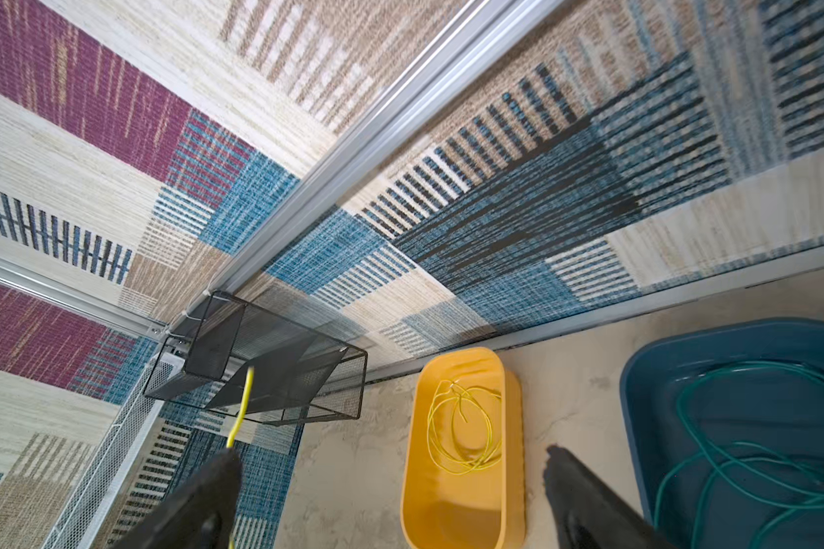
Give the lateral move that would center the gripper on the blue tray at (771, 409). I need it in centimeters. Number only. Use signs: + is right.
33.5
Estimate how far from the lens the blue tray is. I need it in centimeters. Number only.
29.2
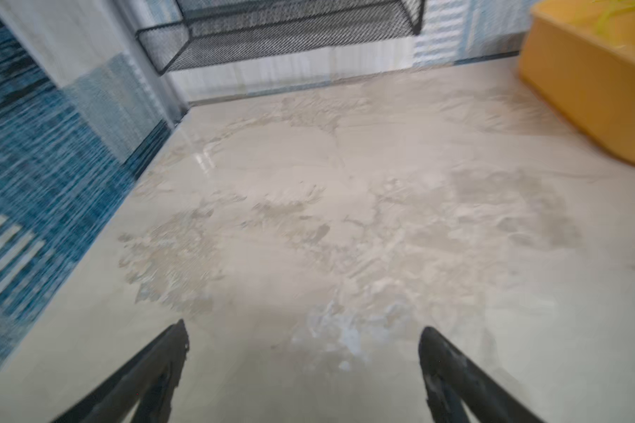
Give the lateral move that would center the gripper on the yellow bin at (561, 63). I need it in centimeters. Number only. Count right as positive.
26.0
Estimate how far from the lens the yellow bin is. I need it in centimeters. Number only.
23.4
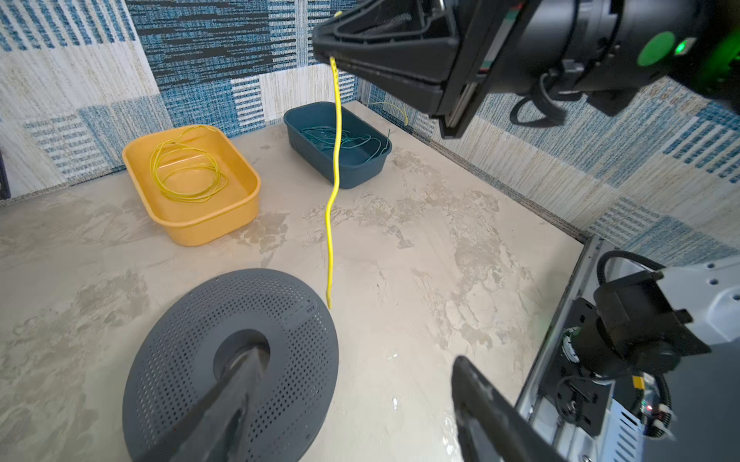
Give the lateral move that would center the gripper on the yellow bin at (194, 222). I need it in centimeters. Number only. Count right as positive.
-22.5
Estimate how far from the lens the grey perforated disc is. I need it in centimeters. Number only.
30.8
